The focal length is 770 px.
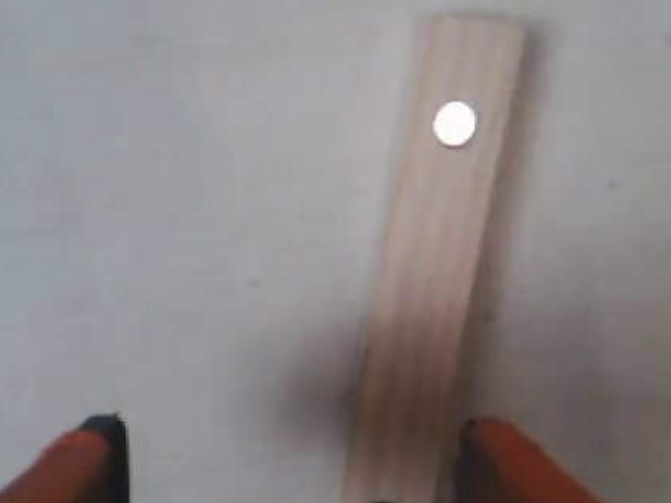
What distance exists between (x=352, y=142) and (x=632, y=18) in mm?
52

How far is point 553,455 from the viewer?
0.487 ft

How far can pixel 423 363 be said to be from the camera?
0.140m

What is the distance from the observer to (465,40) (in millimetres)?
133

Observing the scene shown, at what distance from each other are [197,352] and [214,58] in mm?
53

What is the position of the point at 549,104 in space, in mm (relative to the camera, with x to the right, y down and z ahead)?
(37, -26, 139)

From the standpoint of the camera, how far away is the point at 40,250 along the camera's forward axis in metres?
0.139

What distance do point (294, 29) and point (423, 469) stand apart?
8.1 cm

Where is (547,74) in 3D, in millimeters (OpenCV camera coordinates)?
(37, -31, 138)

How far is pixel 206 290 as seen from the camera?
0.142 meters

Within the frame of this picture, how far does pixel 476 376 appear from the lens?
0.146 metres

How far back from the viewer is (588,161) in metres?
0.141

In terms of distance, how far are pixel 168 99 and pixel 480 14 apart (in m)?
0.056

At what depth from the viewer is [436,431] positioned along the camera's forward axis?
140mm

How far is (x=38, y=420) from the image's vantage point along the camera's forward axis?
0.144 metres

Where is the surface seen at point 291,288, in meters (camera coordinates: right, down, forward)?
(-0.008, 0.007, 0.142)

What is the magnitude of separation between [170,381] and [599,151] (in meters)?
0.088

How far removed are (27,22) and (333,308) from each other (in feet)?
0.241
